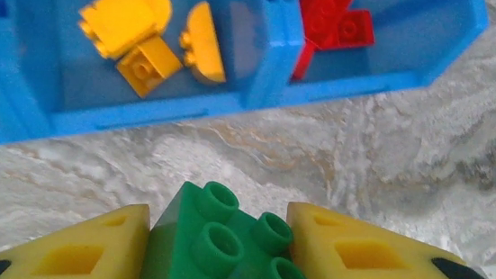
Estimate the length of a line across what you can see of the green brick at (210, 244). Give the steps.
True size ~ 3.2 cm
Edges: (148, 244), (289, 244)
Size in pixels = 289 - 148 = 141 px
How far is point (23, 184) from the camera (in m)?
0.266
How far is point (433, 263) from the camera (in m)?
0.060
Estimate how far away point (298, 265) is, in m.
0.076
